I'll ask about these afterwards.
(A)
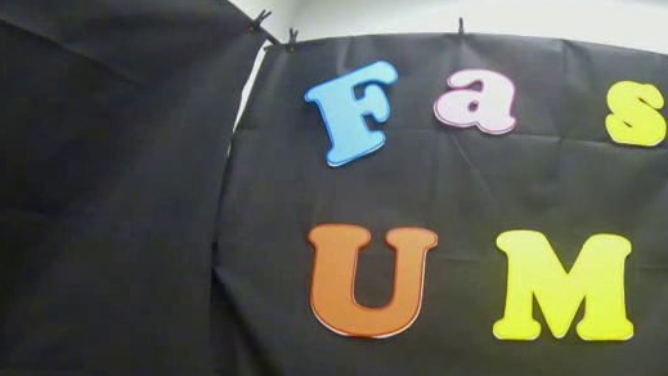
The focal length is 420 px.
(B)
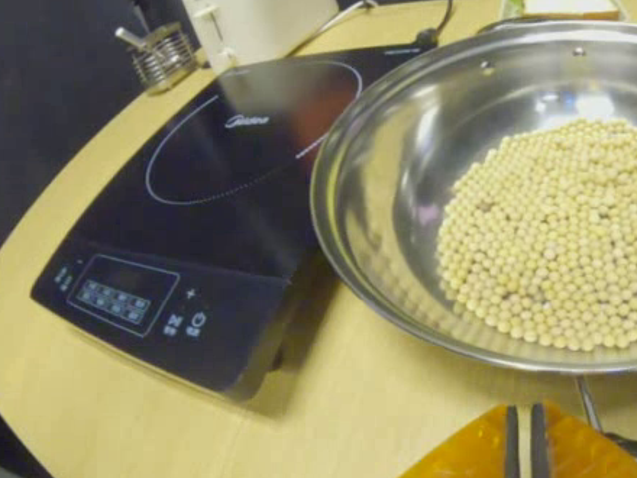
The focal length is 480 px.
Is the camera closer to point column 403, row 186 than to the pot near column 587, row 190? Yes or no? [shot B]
No.
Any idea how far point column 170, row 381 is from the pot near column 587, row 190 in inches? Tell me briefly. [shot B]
About 11.2 inches apart.
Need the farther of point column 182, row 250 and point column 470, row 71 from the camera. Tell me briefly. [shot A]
Point column 470, row 71.
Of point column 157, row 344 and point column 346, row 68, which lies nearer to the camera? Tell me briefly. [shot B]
Going with point column 157, row 344.
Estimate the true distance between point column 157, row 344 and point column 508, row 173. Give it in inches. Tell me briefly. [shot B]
Close to 9.0 inches.
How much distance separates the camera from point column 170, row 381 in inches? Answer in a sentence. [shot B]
The camera is 10.8 inches from point column 170, row 381.
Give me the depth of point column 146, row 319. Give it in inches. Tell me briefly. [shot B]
9.7 inches from the camera.
